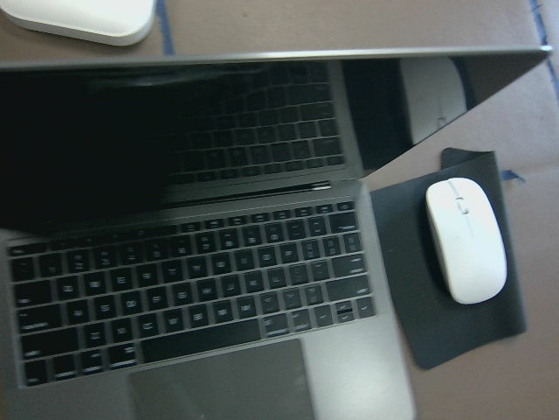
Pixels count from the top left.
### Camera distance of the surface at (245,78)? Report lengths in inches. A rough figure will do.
6 inches

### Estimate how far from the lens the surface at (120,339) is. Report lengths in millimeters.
307 millimeters

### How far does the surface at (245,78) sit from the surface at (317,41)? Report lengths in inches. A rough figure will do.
10 inches

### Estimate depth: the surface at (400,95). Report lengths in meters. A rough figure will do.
0.19 meters

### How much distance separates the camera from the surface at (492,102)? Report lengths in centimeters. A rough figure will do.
41 centimeters

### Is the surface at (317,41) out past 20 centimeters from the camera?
yes

